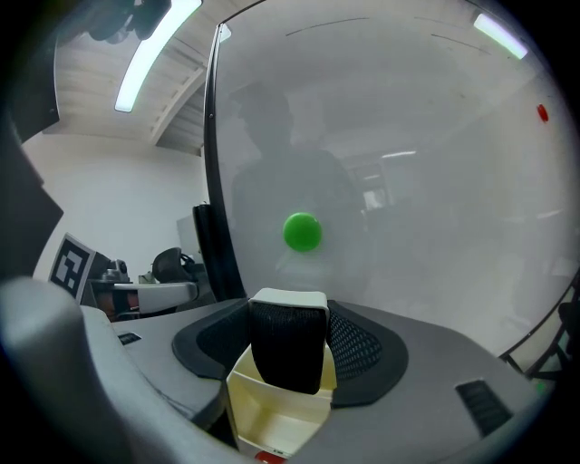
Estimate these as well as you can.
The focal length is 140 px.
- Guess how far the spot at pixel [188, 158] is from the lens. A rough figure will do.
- about 2290 mm
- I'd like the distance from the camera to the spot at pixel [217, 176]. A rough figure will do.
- about 149 mm
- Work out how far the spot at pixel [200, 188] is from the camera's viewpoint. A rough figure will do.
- about 2488 mm
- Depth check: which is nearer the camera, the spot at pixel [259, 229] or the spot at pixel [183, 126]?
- the spot at pixel [259, 229]
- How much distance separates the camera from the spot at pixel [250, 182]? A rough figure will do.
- about 135 mm
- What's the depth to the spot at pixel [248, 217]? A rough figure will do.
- about 139 mm
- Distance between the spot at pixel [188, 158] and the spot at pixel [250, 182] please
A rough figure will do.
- about 3340 mm
